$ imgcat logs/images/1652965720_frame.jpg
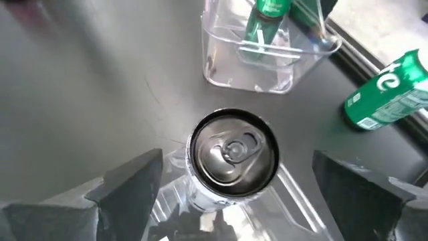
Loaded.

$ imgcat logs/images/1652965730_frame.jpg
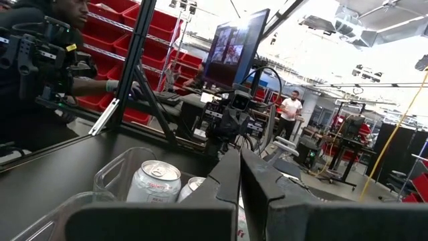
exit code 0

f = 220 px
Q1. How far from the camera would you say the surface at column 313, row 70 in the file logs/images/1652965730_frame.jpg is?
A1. 5062 millimetres, roughly.

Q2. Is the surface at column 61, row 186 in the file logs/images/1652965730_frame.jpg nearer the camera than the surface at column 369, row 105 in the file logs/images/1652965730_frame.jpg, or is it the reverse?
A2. The surface at column 61, row 186 in the file logs/images/1652965730_frame.jpg is nearer the lens.

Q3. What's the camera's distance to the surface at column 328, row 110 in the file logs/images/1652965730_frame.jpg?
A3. I'd estimate 5216 millimetres.

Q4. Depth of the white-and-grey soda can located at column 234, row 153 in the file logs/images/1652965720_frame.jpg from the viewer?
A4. Looks like 127 millimetres.

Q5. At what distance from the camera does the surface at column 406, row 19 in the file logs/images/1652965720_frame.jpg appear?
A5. It's 1921 millimetres away.

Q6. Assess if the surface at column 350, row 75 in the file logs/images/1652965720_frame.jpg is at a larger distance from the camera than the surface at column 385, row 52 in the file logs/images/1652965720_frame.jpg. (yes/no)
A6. no

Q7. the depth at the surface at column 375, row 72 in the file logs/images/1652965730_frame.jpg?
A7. About 4867 millimetres.

